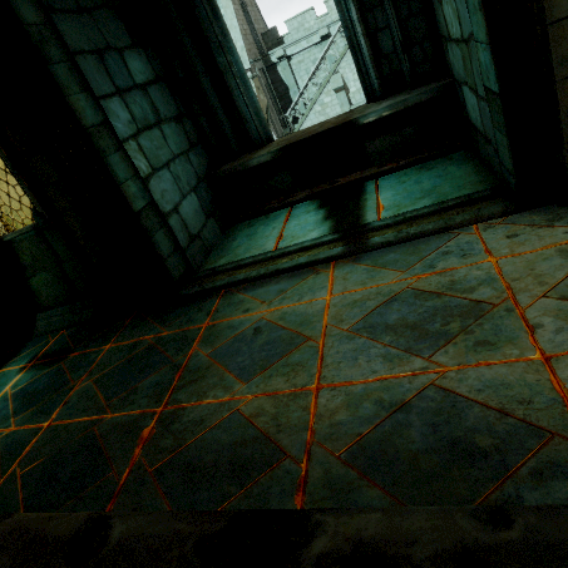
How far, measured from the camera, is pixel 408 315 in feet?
8.40

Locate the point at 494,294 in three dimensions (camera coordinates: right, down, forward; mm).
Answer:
(1217, 44, 2424)

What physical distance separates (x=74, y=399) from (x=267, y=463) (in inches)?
80.2

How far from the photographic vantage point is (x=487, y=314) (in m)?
2.32

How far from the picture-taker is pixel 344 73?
82.7 feet

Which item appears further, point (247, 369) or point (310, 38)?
point (310, 38)

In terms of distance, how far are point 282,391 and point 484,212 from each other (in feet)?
6.71

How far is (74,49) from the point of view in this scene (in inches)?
130

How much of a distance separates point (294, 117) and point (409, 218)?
2892 cm

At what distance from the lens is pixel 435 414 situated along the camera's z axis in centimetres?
194

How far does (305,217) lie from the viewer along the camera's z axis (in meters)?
4.50

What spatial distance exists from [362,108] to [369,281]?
272cm

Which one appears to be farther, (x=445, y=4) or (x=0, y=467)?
(x=445, y=4)

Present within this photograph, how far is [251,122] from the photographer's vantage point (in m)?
5.09

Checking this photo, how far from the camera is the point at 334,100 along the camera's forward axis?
86.2ft

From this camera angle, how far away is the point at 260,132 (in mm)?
5137

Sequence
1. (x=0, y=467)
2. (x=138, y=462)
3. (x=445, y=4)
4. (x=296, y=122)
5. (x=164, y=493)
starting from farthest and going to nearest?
1. (x=296, y=122)
2. (x=445, y=4)
3. (x=0, y=467)
4. (x=138, y=462)
5. (x=164, y=493)

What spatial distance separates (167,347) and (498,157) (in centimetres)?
317

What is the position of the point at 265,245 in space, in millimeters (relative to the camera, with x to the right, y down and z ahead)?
(-207, -433, 4298)

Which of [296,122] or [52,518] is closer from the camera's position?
[52,518]

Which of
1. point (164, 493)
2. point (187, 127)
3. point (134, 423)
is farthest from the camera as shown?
point (187, 127)

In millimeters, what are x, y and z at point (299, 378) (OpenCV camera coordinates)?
(85, 549, 2486)

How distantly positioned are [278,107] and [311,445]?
3019 cm
